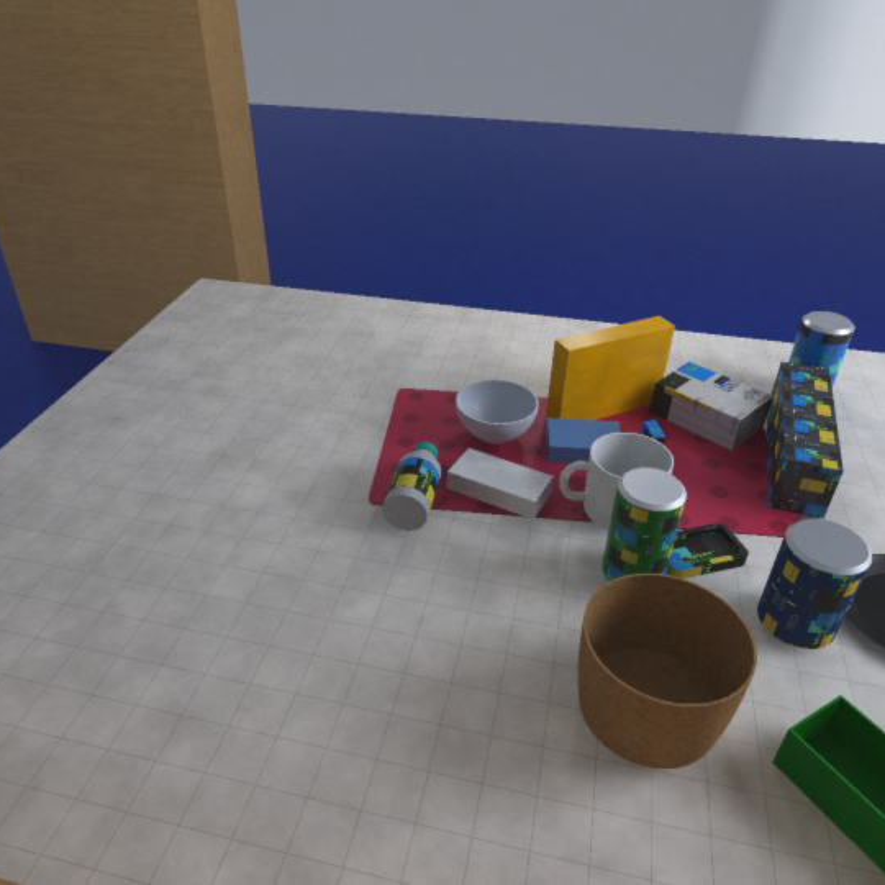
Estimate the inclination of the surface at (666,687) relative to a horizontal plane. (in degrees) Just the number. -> 0
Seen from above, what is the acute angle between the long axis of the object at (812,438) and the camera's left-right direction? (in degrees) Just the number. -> 71
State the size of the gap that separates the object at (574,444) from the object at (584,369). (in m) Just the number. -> 0.01
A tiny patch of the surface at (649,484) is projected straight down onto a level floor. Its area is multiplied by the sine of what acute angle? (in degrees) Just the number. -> 90
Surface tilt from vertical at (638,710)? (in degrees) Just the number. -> 1
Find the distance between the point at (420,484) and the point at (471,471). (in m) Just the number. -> 0.08
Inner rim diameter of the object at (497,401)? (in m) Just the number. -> 0.10
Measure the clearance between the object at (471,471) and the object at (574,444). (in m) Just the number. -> 0.06
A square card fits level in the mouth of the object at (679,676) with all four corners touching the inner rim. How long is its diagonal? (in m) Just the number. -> 0.13
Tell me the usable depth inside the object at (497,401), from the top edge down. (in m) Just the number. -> 0.05
